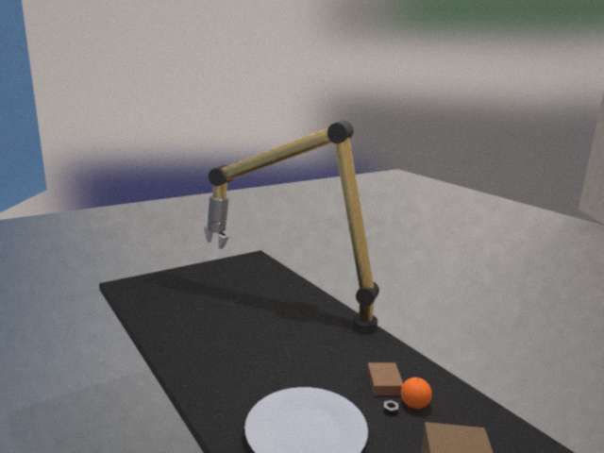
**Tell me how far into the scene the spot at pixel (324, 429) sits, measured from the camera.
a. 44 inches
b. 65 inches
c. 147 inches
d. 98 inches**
a. 44 inches

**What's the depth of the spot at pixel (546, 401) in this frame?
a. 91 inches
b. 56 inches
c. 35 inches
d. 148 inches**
a. 91 inches

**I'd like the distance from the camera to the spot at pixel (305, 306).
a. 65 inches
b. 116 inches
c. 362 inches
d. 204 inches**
a. 65 inches

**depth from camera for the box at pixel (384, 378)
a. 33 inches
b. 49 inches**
b. 49 inches

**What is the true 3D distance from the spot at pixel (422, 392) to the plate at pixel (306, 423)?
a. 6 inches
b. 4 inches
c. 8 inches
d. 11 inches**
d. 11 inches

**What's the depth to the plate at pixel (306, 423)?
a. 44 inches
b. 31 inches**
a. 44 inches

